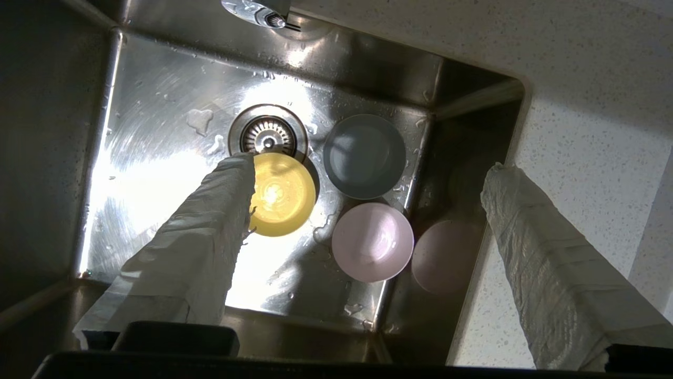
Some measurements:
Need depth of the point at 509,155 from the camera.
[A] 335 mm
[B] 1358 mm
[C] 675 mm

A

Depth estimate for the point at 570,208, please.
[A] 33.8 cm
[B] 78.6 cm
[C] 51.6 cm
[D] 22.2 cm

A

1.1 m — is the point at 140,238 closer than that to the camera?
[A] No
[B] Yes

B

